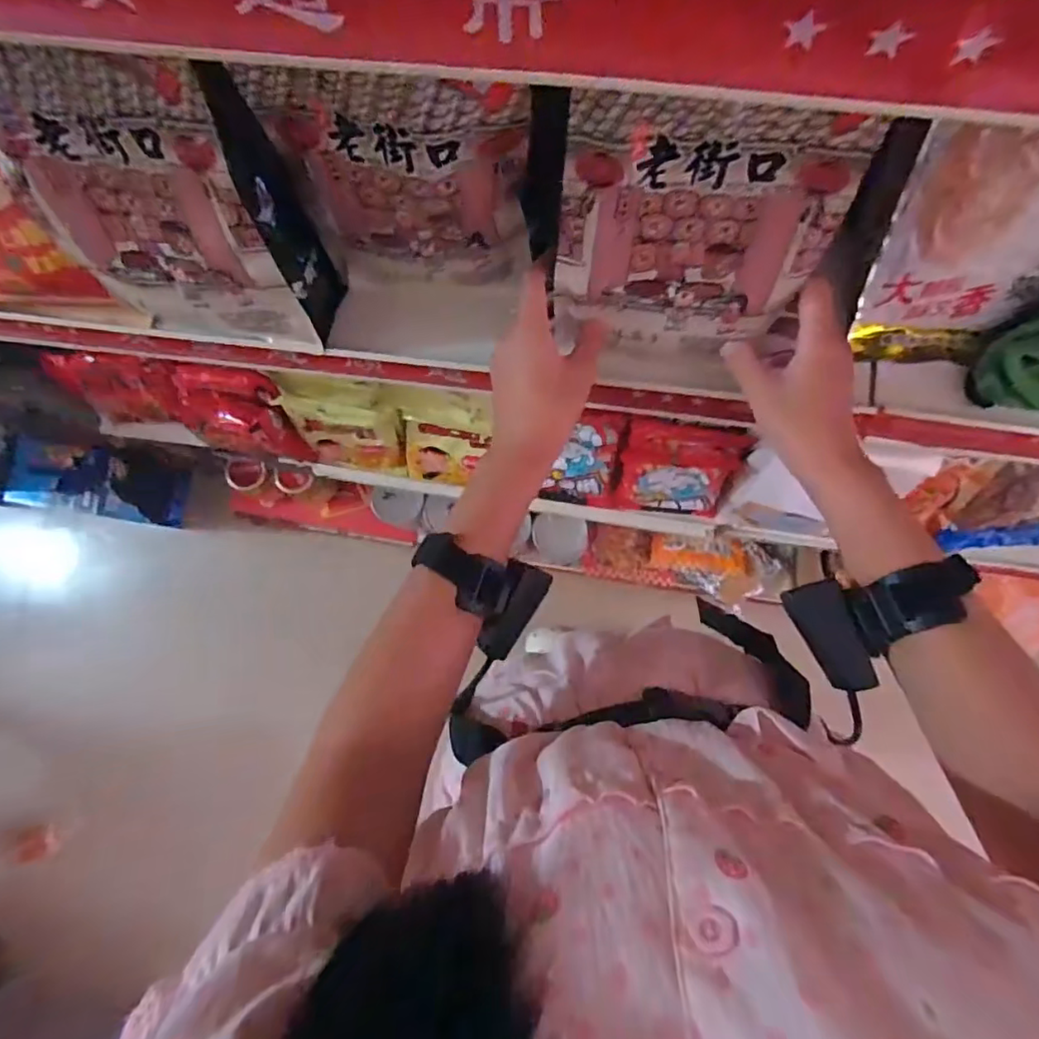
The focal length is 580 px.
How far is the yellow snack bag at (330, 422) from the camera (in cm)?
75.5
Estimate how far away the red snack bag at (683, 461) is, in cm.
71.6
